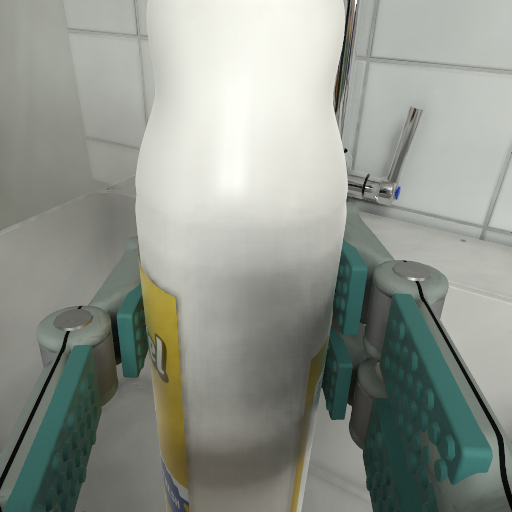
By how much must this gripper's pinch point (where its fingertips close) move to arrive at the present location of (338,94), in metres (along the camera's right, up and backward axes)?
(0.084, 0.164, -0.293)

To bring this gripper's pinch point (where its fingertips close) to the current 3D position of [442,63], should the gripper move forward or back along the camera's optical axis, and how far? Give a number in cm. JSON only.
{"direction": "forward", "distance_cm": 29.5}

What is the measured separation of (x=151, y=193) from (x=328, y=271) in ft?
0.115

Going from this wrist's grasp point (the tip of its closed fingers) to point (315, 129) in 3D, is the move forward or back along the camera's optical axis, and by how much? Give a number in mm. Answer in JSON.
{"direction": "back", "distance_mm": 56}

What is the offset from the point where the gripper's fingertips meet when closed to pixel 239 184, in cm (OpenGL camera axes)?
(0.2, 2.1, 6.0)

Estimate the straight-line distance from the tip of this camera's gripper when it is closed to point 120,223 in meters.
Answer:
0.477

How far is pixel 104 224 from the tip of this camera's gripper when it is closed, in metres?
0.482

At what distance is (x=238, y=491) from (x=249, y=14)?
0.101 metres

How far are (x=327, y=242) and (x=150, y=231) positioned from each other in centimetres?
3.1

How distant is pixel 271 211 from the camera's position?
0.070 m

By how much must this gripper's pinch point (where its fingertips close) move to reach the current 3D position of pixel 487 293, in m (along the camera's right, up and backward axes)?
(0.208, -0.024, -0.259)

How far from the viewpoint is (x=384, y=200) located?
1.463ft

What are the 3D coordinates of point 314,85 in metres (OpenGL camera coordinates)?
(0.010, 0.029, -0.074)

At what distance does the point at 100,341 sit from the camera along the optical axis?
9.2 centimetres

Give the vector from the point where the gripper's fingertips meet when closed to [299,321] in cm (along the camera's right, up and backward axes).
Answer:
(1.3, -0.3, 4.8)

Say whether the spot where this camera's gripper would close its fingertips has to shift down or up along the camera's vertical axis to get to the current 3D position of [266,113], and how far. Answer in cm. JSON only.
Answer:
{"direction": "up", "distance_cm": 3.2}

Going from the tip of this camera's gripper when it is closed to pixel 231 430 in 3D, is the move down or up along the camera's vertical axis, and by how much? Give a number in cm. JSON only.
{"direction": "down", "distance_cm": 2.8}

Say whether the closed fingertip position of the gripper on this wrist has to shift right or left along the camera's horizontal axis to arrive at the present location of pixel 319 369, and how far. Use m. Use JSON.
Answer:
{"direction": "right", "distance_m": 0.019}

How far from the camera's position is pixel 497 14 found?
1.274 feet

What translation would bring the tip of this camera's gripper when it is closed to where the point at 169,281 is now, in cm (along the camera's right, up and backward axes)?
(-1.1, 0.5, 5.2)
